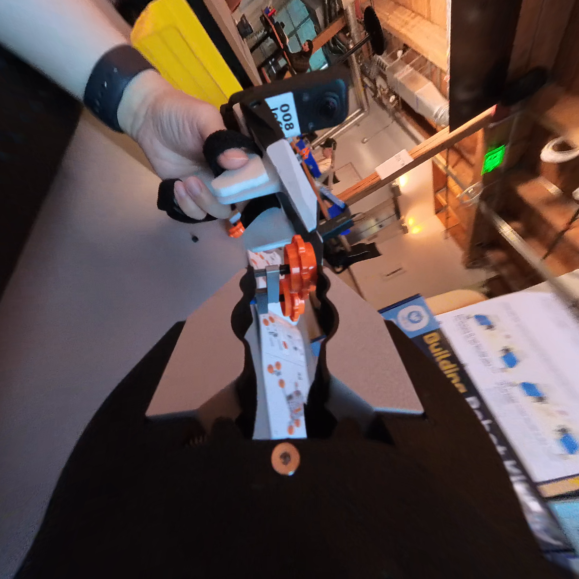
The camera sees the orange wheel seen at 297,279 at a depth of 139 mm.
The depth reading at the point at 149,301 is 216 mm.
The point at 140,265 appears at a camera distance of 225 mm.
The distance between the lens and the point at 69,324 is 157 mm.
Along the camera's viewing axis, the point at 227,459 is 50 mm out.
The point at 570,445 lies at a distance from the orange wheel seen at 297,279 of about 547 mm.
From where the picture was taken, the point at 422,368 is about 74 mm away.
